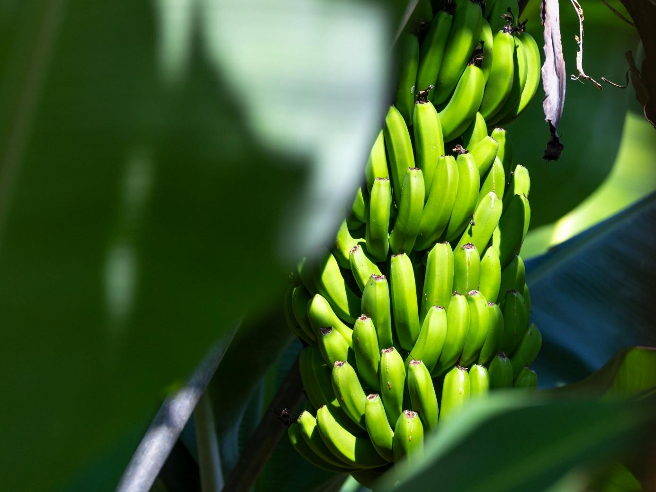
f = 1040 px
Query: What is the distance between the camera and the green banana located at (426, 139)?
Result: Approx. 112.9 centimeters.
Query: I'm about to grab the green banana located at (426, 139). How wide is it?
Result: Approx. 3.0 centimeters.
